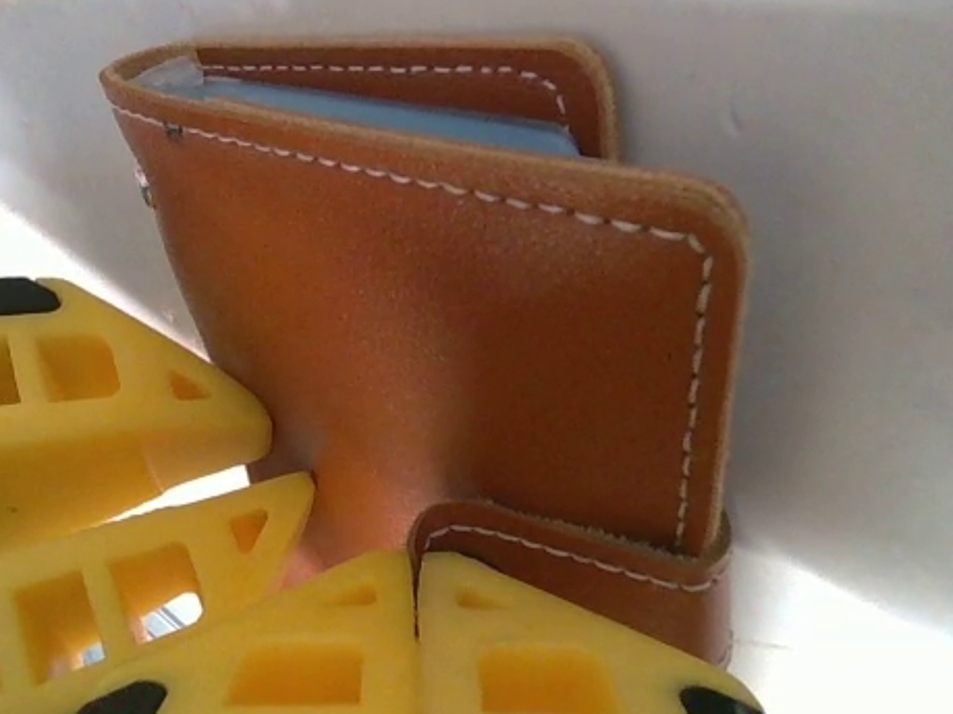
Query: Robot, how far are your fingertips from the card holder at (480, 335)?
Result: ~35 millimeters
